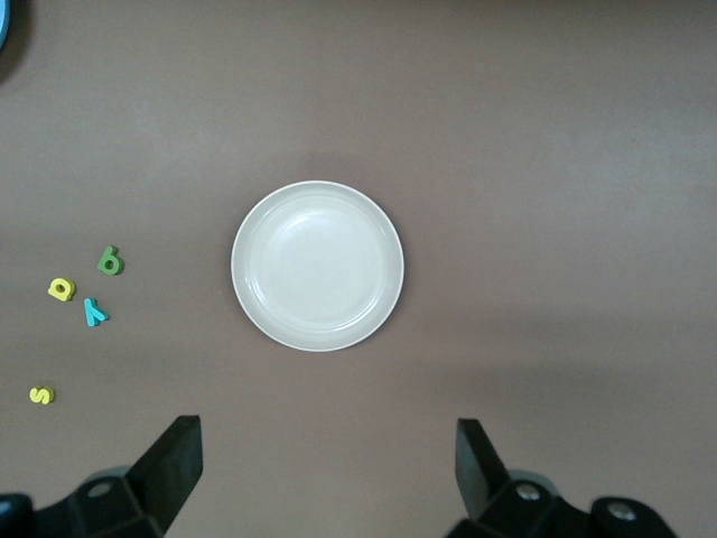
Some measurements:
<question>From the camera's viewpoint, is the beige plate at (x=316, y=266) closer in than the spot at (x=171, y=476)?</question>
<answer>no</answer>
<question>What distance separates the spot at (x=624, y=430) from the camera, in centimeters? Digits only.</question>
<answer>54.3</answer>
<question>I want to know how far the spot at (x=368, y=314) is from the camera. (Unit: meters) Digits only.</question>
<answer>0.518</answer>
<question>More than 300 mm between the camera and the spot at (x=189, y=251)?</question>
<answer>yes</answer>
